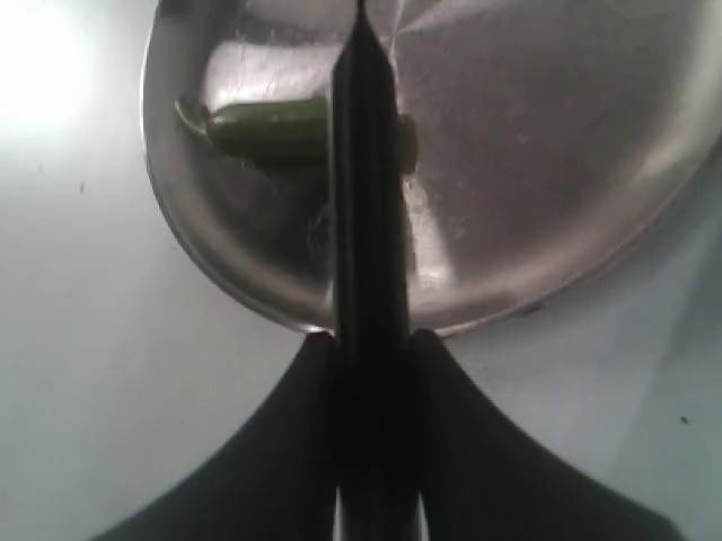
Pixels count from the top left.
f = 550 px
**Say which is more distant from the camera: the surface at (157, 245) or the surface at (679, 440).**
surface at (157, 245)

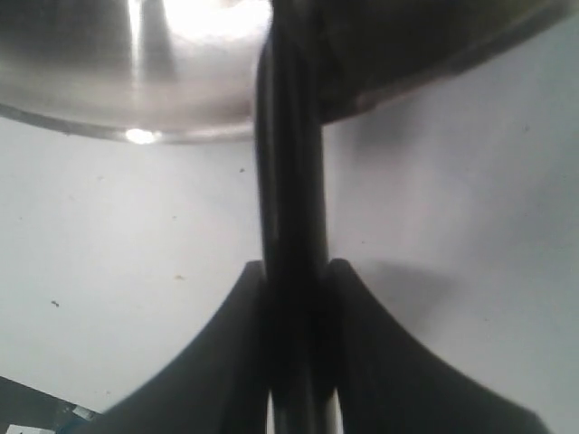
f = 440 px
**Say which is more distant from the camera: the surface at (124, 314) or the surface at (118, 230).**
surface at (124, 314)

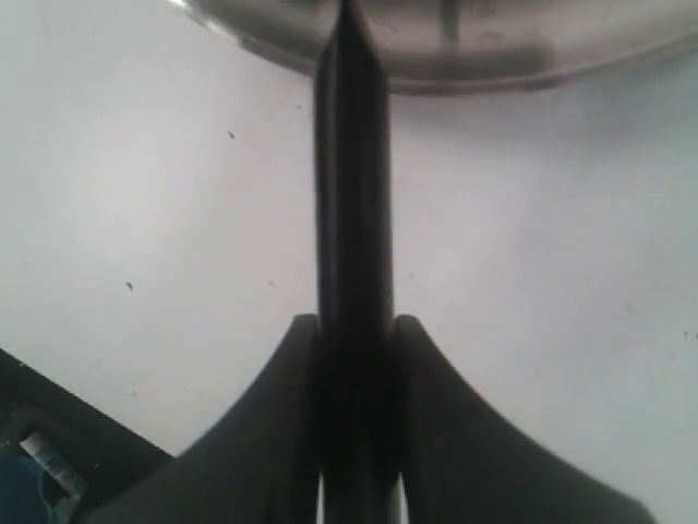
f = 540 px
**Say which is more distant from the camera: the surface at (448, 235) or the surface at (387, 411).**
surface at (448, 235)

